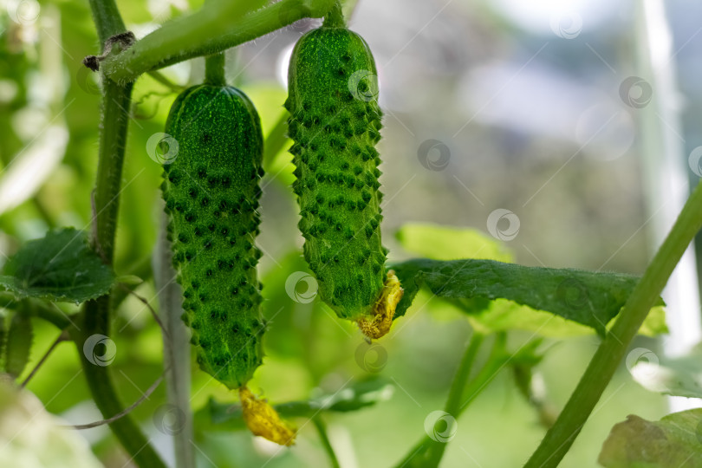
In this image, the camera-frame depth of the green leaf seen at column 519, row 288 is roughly 329 mm.
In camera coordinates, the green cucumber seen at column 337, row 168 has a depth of 346 mm.
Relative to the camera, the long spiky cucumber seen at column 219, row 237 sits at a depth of 354 mm.
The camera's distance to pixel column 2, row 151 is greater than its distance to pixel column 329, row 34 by 177 mm.
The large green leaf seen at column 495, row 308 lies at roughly 395 mm from the camera.
